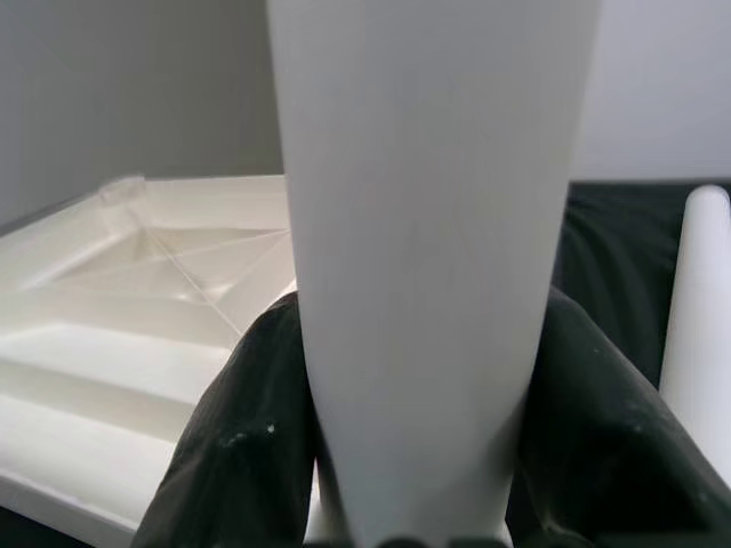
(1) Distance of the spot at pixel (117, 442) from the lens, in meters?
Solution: 0.205
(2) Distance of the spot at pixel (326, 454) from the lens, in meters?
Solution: 0.068
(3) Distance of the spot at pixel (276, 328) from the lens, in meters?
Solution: 0.067
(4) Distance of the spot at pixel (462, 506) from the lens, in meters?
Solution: 0.069
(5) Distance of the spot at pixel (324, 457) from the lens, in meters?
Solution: 0.069
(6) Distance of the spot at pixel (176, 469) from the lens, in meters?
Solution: 0.058
